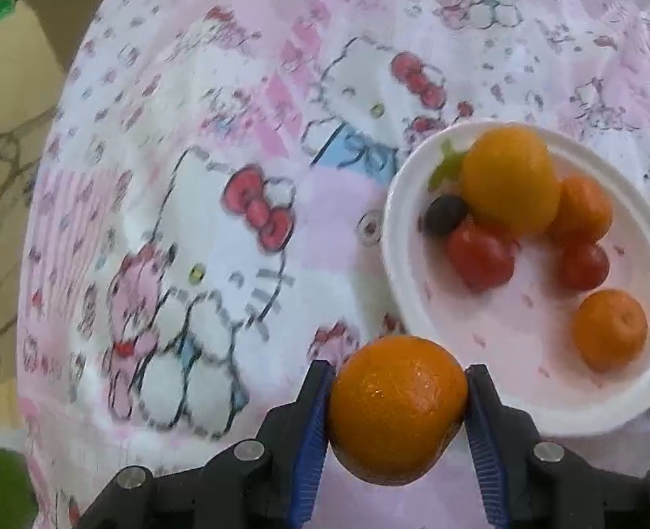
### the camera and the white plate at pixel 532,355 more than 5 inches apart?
Yes

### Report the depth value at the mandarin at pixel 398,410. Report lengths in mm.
93 millimeters

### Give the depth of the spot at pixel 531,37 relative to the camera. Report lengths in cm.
28.1 centimeters

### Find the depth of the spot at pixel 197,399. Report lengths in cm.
16.4 centimeters

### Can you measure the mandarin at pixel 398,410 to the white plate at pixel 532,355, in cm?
13.7 centimeters

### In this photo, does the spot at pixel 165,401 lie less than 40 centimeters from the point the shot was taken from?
Yes

